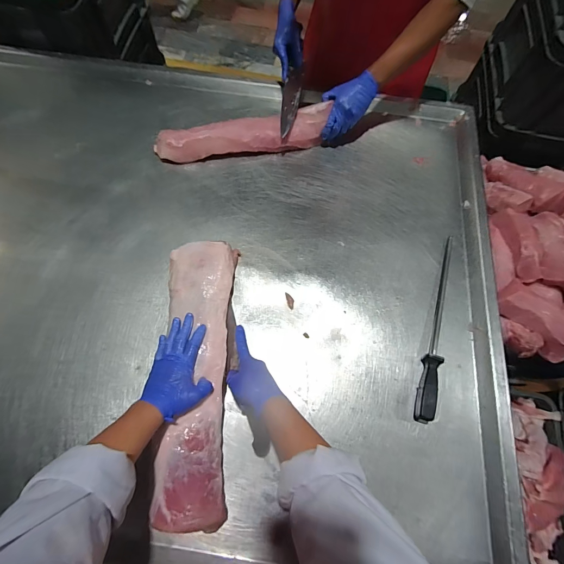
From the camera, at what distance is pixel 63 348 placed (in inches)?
25.04

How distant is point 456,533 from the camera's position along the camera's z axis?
1.772 ft

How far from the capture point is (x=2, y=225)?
73.4cm

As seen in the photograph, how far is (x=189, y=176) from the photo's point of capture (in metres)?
0.823

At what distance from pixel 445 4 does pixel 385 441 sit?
902 mm

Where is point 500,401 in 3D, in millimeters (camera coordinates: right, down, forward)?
(412, 226, 604)

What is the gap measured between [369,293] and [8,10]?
1.204 metres

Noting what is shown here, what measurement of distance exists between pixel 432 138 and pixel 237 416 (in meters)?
0.862

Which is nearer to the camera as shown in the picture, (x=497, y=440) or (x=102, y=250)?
(x=497, y=440)

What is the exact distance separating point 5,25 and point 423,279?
131.9 centimetres

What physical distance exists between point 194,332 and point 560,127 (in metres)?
1.253

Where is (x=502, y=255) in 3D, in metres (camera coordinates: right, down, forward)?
(0.580, -0.071, 0.842)

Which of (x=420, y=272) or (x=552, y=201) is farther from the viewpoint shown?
(x=552, y=201)

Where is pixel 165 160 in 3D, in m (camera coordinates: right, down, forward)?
(-0.300, -0.314, 0.828)

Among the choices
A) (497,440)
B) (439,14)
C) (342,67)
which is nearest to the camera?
(497,440)

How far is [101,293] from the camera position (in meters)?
0.684

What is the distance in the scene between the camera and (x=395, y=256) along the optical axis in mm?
736

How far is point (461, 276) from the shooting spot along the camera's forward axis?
2.361ft

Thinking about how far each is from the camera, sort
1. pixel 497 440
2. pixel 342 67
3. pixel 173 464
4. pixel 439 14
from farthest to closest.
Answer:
1. pixel 342 67
2. pixel 439 14
3. pixel 497 440
4. pixel 173 464

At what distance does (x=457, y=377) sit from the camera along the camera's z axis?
2.101ft

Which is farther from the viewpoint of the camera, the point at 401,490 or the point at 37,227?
the point at 37,227

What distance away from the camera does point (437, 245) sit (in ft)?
2.457

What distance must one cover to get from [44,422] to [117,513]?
28.7 centimetres
